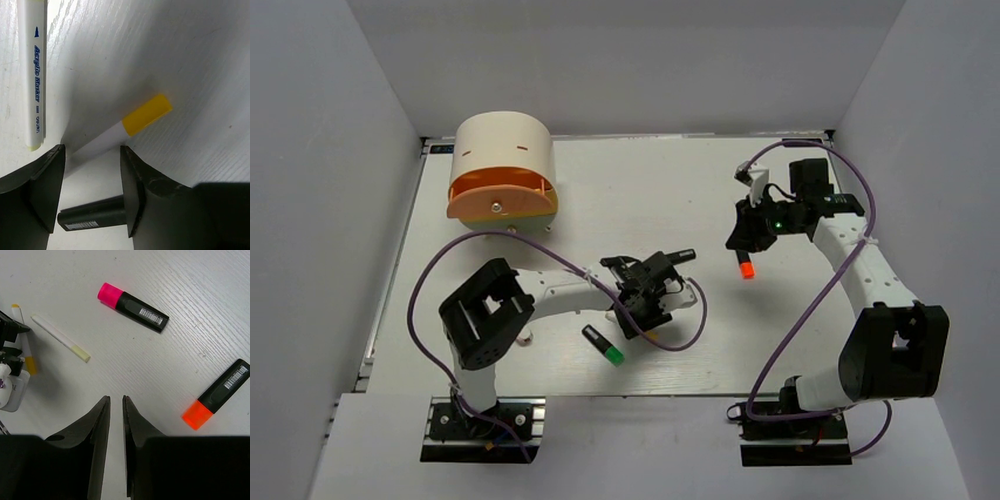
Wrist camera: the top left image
For this frame, decide whether the end effector is aligned with the yellow-capped pen near (145,116) to within 30 mm. no
whats the distance to the black highlighter barrel near (92,216) from the gripper fingers
In millimeters, please. approximately 69 mm
Find the depth of the yellow-capped pen near (145,116). In millimeters, please. approximately 127 mm
